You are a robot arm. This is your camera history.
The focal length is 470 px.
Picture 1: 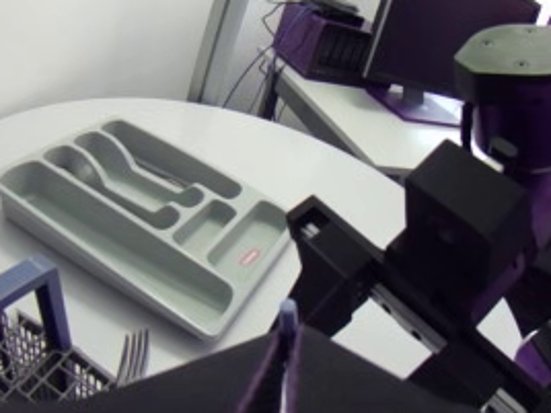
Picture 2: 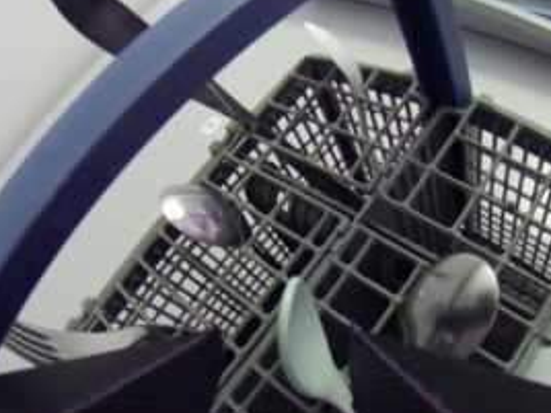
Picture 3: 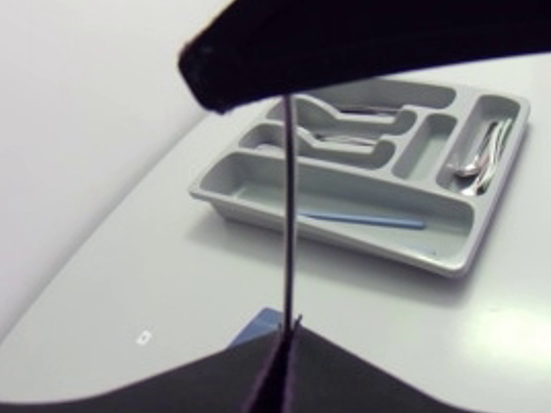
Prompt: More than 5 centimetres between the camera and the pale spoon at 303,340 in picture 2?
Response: Yep.

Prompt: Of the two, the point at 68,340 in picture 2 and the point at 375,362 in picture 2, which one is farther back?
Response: The point at 68,340 in picture 2.

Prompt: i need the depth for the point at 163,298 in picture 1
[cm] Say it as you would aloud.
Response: Fifty-four centimetres.

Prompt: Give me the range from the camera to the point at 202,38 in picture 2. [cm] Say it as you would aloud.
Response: Seven centimetres.

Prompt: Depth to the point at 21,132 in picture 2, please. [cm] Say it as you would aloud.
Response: Fifty-four centimetres.

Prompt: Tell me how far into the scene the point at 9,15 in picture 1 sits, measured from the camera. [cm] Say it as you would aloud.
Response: Seventy centimetres.

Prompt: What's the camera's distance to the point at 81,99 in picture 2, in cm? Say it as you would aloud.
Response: Seven centimetres.

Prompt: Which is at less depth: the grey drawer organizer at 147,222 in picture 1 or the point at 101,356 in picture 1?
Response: The point at 101,356 in picture 1.

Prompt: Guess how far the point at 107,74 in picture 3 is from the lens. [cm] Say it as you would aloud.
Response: Seventy-three centimetres.

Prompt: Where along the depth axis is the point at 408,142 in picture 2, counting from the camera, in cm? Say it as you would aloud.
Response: Sixteen centimetres.

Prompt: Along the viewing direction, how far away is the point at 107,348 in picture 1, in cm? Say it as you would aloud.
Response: Forty-nine centimetres.

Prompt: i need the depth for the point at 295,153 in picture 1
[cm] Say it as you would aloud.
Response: Ninety-one centimetres.

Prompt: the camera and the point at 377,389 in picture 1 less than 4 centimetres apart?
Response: Nope.

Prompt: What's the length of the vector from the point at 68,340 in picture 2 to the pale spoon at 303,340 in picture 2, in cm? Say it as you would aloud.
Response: Seven centimetres.

